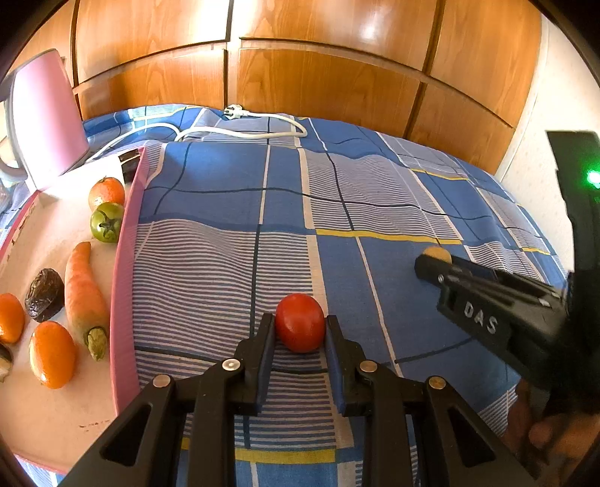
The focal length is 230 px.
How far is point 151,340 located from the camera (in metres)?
0.103

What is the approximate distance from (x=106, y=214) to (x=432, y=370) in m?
0.242

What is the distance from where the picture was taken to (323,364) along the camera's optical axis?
0.111m

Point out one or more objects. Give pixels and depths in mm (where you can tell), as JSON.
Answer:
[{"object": "blue checked bedspread", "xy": [233, 210], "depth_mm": 185}, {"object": "pink kettle", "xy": [45, 120]}, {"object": "orange carrot", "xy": [84, 296]}, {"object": "green tomato", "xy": [107, 222], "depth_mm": 122}, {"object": "red tomato", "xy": [300, 328], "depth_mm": 107}, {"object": "pink tray", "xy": [124, 270], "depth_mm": 111}]

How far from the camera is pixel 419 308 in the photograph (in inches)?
5.56

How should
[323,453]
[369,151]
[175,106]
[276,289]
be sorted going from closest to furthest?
1. [323,453]
2. [276,289]
3. [369,151]
4. [175,106]

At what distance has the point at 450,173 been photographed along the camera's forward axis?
323 mm

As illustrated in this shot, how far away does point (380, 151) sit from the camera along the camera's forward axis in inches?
11.78

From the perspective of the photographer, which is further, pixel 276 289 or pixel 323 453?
pixel 276 289

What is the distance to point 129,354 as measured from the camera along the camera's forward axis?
0.290 feet

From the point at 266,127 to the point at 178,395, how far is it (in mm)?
350

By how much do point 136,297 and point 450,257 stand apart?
0.753ft

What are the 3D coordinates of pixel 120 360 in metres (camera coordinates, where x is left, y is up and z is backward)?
(0.081, -0.046, -0.075)

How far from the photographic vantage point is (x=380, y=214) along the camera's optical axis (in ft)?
0.688

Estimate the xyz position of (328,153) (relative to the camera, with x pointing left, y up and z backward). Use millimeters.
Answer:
(-40, 139, -276)

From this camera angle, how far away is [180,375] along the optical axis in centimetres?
9.4

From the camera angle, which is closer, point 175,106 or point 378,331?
point 378,331

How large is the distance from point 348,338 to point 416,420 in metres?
0.066
